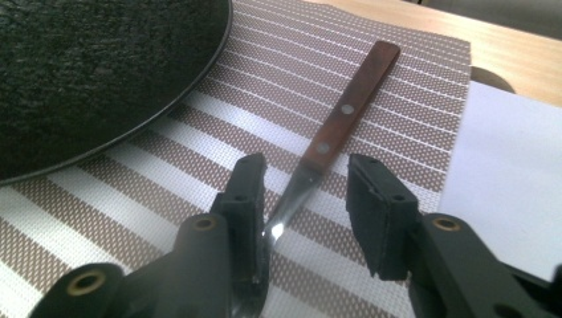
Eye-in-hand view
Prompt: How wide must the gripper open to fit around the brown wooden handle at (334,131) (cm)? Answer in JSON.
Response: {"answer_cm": 1.4}

